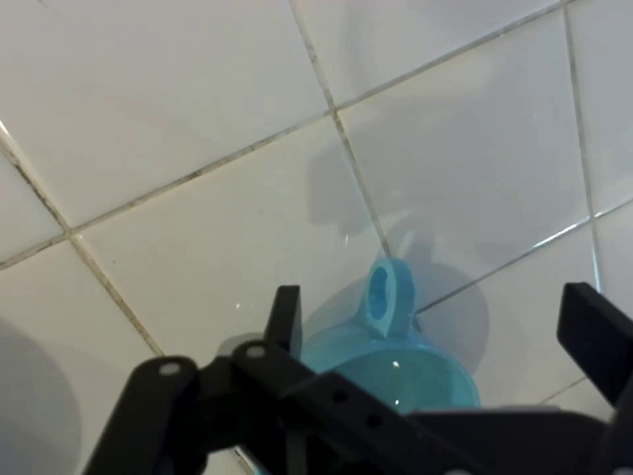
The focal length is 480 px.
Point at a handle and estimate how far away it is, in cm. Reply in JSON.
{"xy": [388, 292], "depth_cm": 22.9}
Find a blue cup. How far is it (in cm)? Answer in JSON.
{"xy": [374, 348], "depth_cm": 22.4}
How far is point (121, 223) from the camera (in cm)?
18.8
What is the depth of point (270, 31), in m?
0.18
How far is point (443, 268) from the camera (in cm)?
24.5
